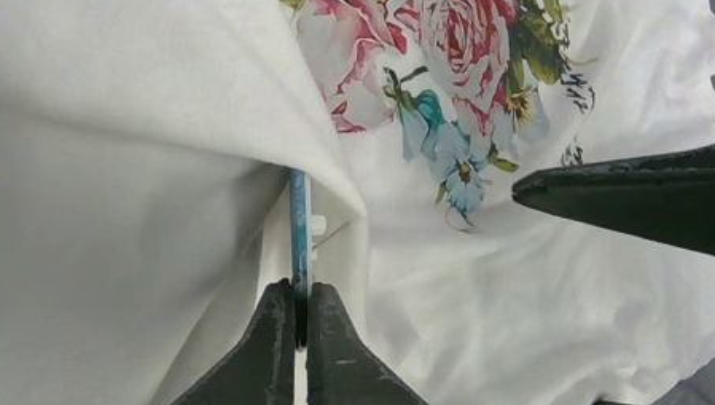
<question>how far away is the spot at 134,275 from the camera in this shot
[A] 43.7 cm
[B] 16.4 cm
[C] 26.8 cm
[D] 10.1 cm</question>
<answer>B</answer>
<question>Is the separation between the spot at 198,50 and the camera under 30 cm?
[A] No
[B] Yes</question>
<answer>B</answer>
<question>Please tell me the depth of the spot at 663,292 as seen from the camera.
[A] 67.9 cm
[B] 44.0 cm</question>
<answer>B</answer>
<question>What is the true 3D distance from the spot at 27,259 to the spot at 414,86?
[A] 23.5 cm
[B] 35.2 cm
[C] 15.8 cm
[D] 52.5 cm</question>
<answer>C</answer>
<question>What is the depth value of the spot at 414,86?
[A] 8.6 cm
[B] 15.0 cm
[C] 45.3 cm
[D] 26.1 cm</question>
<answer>D</answer>
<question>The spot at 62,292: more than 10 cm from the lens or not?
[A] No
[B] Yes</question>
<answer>B</answer>
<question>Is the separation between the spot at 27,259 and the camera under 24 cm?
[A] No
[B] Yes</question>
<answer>B</answer>
